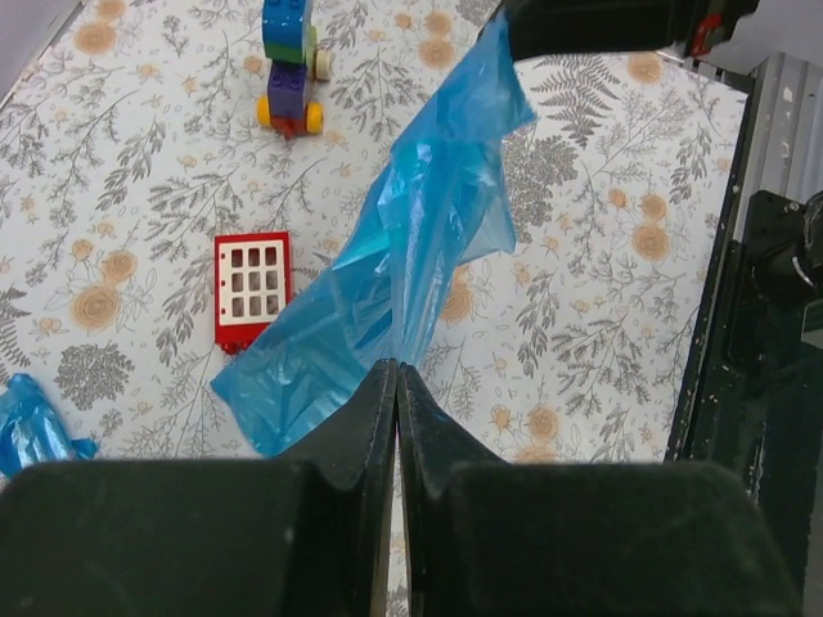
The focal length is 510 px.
Operator: For the red toy block seen at column 252, row 262 to be deleted by the crop, which half of the frame should be trimmed off, right or left?
Robot: left
Operator: After exchanging the two side halves of this picture, would the left half contain the red toy block seen at column 252, row 262?
Robot: no
Operator: Suppose someone pokes the white grid so it slides left in the picture; does it go toward the centre or away from the centre of the frame?
Robot: away from the centre
Operator: Of the right or left border of the picture, which does the white grid sit away from?
Robot: right
